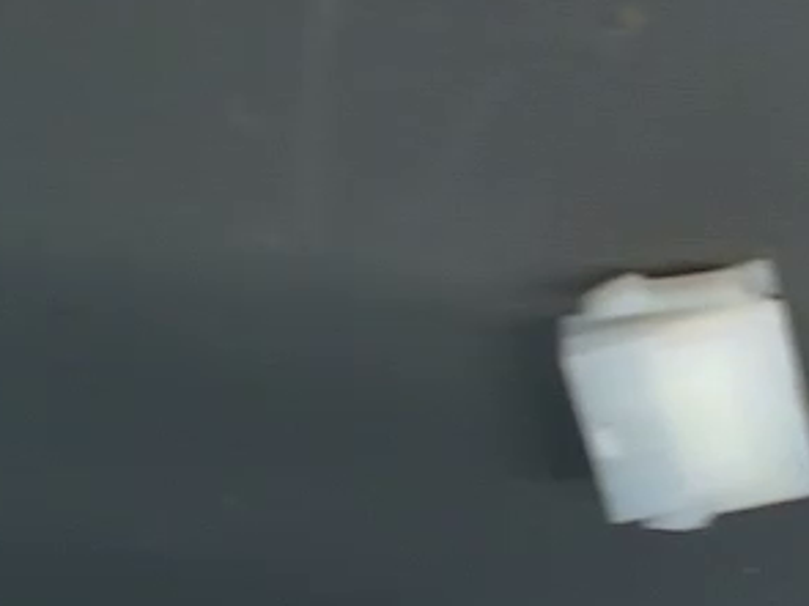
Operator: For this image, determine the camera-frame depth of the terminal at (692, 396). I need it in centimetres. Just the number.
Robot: 17.7
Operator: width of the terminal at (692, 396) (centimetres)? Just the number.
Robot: 2.5
